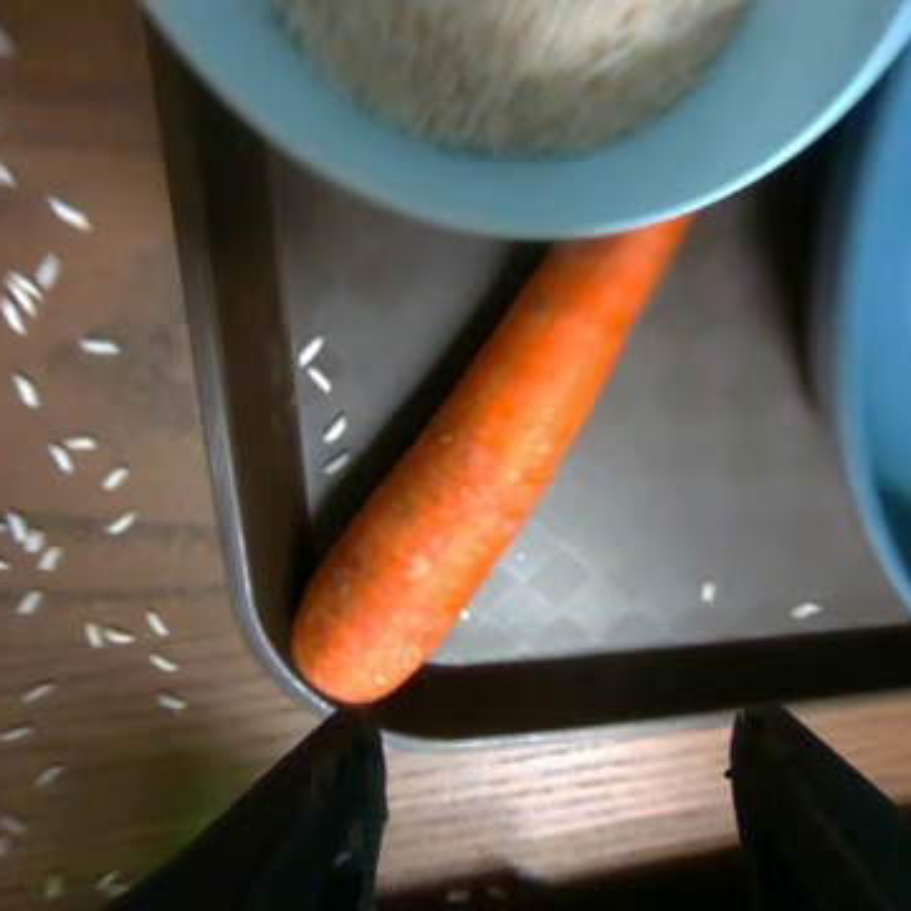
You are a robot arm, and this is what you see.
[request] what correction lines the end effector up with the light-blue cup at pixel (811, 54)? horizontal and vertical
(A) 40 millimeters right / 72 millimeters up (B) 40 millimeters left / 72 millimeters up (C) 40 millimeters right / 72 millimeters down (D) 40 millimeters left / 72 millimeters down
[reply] (A) 40 millimeters right / 72 millimeters up
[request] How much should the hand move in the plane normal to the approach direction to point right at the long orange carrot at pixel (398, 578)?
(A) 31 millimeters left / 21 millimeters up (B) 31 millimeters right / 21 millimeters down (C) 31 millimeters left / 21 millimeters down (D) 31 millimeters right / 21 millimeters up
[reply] (C) 31 millimeters left / 21 millimeters down
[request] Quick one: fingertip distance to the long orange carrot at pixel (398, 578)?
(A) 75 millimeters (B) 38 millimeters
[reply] (A) 75 millimeters
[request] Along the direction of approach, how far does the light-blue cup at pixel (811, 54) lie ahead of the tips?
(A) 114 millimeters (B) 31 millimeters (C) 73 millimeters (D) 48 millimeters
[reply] (C) 73 millimeters
